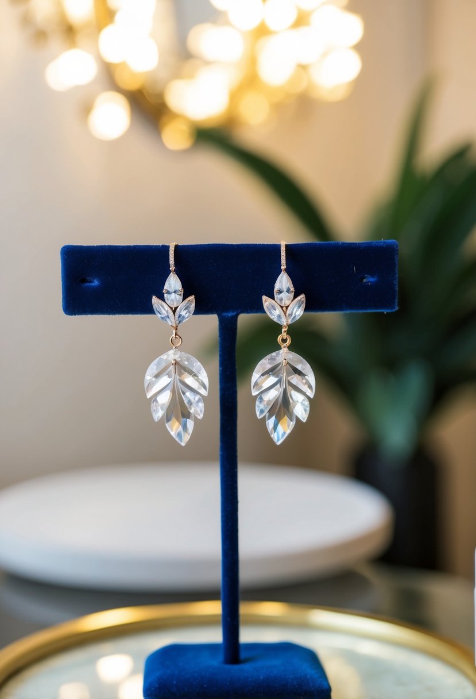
Length of the crystal leaf earring @ x=283, y=365? [cm]
Answer: 5.2 cm
Set the gripper width for the crystal leaf earring @ x=283, y=365: how wide is it? [cm]
Answer: 1.4 cm
Where along the depth axis is the crystal leaf earring @ x=283, y=365, counting from the camera? [cm]
Answer: 29.3 cm
Give me a length estimate for the velvet display bar @ x=229, y=277. [cm]
Answer: 8.5 cm
